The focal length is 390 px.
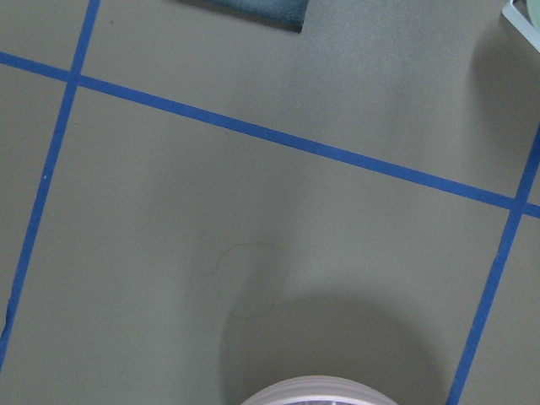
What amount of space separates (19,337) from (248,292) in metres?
0.220

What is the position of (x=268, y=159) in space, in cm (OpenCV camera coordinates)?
(-0.2, -3.6, 33.6)

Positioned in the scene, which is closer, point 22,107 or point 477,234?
point 477,234

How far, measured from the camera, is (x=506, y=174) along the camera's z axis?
32.1 centimetres

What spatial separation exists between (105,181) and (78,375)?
181 mm

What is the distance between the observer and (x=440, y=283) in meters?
0.329

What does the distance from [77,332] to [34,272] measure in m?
0.067

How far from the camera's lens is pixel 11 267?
1.179 feet

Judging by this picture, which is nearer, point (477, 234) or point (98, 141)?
point (477, 234)

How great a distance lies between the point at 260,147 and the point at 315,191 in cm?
6.1

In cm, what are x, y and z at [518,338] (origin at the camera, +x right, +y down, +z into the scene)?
(20.7, 11.5, 32.5)

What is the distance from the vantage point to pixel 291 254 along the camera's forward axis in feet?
1.109

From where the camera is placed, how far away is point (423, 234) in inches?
12.92

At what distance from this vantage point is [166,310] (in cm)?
34.9

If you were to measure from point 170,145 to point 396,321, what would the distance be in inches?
9.75

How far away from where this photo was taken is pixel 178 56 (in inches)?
13.33

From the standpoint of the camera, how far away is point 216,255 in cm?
34.3

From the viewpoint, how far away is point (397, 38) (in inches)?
12.73

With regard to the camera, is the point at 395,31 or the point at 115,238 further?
the point at 115,238

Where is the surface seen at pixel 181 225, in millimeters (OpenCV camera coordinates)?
(-79, 22, 345)

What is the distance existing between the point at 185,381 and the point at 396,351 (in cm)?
18.8
